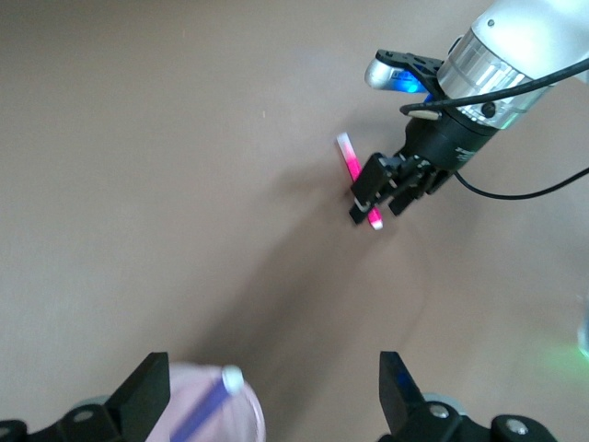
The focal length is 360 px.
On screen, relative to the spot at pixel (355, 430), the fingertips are higher.
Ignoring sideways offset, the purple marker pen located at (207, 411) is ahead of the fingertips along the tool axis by 8.7 centimeters.
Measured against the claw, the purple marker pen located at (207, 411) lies left.
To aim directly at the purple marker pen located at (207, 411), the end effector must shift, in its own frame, down.
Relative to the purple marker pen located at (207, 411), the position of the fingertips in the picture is higher.
